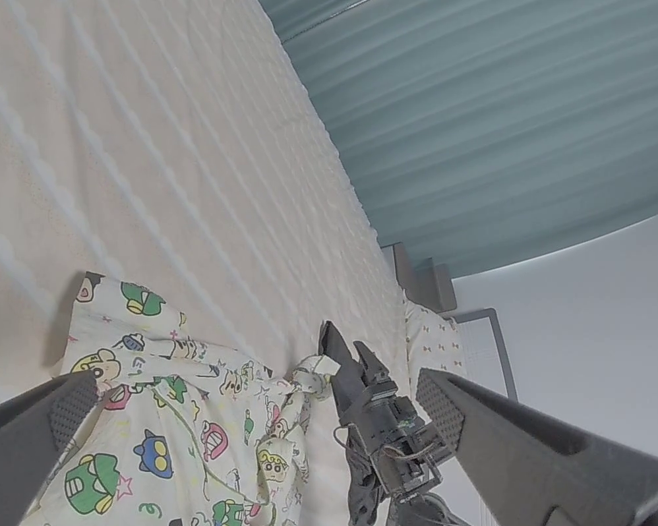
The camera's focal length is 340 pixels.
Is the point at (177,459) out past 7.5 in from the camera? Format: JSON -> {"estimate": true}
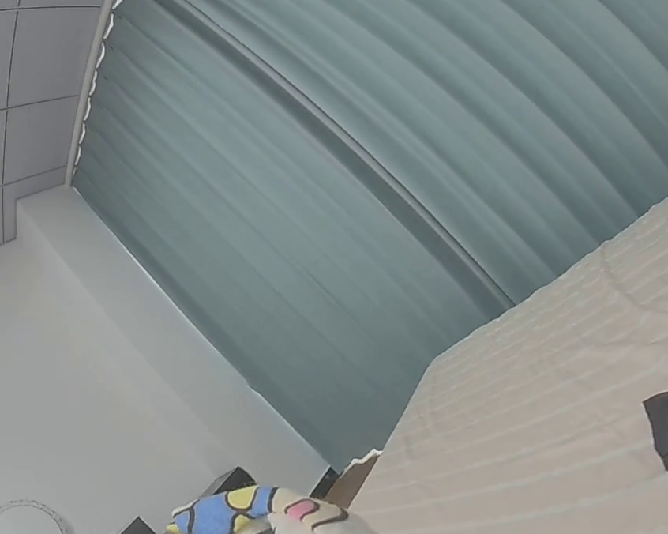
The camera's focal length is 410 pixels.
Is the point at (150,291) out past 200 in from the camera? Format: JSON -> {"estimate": false}
